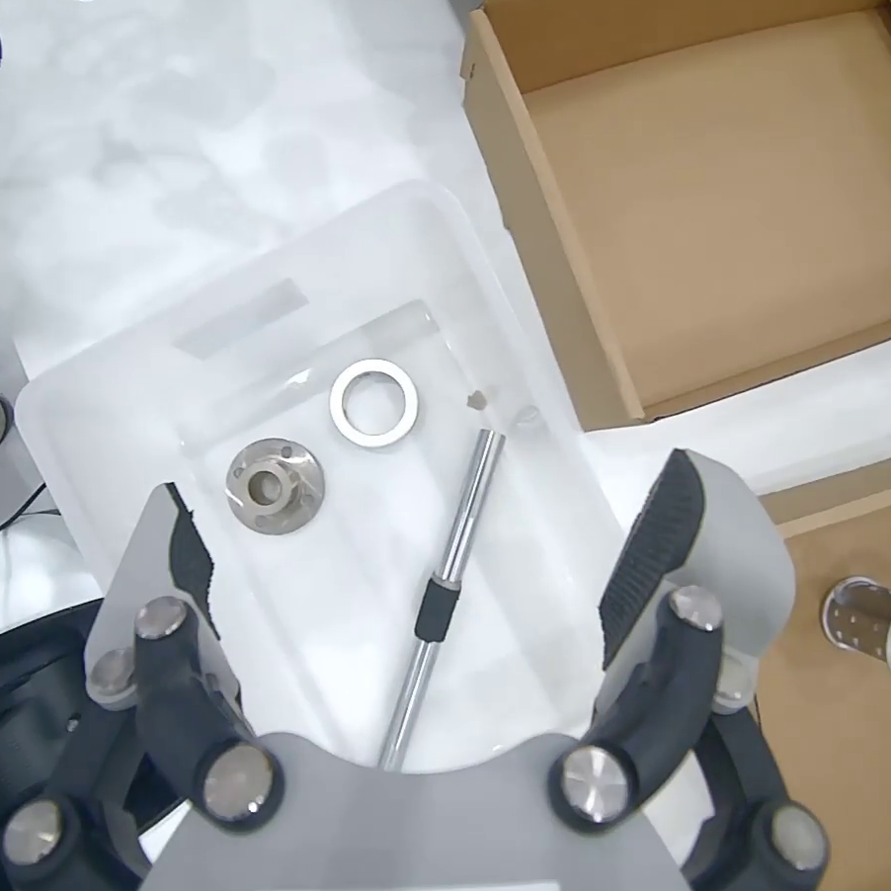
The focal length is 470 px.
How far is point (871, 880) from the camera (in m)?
0.266
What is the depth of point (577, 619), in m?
0.277
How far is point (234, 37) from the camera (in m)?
0.280
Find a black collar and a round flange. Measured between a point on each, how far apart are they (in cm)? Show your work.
Black collar: pixel (437, 610), depth ≈ 26.4 cm
Round flange: pixel (303, 482), depth ≈ 26.8 cm
Offset in the image plane ≈ 10.4 cm
Depth offset = 26.8 - 26.4 = 0.4 cm
Straight-line distance = sqrt(offset in the image plane^2 + depth offset^2) = sqrt(10.4^2 + 0.4^2) = 10.4 cm
